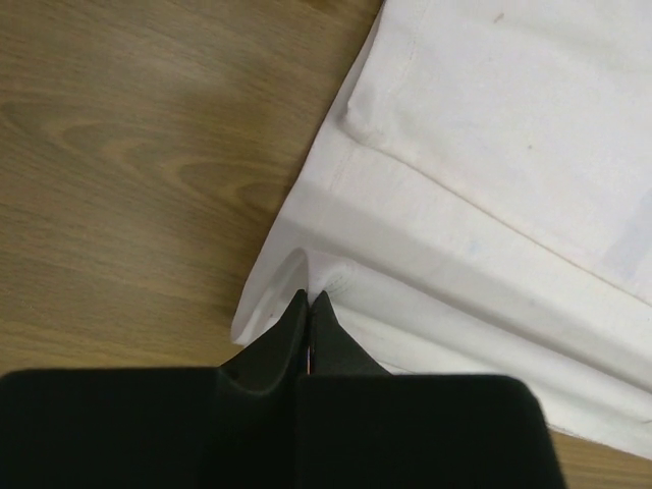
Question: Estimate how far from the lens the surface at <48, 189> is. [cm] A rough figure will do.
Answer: Around 16 cm.

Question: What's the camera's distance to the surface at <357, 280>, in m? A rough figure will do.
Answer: I'd estimate 0.19 m.

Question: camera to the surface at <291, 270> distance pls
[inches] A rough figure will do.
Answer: I'd say 7 in.

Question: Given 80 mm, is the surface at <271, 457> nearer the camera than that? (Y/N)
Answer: Y

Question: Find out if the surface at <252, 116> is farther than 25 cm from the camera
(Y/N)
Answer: N

